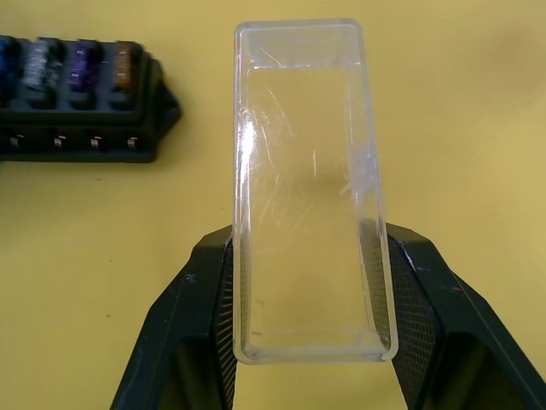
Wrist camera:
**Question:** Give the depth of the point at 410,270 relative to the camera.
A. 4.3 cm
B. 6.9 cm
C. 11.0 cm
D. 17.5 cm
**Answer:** B

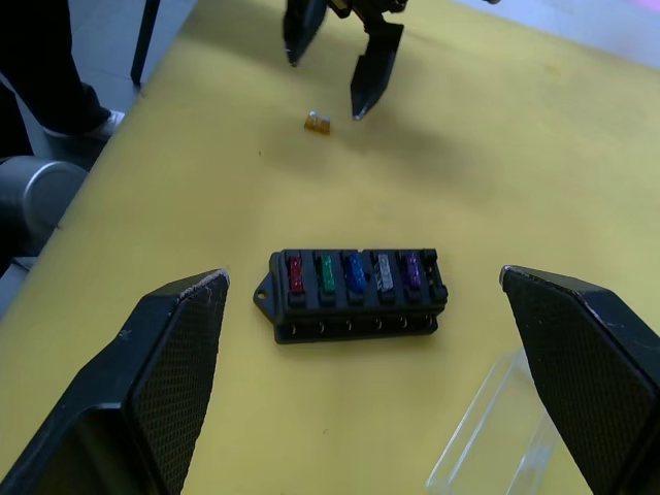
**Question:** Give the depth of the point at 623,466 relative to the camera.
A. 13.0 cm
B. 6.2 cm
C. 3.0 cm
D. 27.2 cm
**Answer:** B

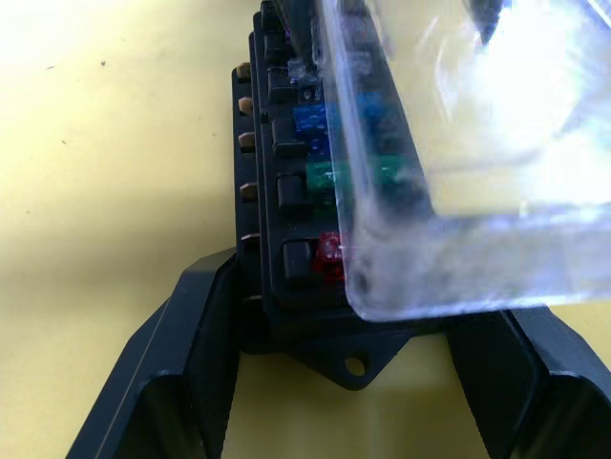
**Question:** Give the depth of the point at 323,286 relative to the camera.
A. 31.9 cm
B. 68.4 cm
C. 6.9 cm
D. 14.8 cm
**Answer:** C

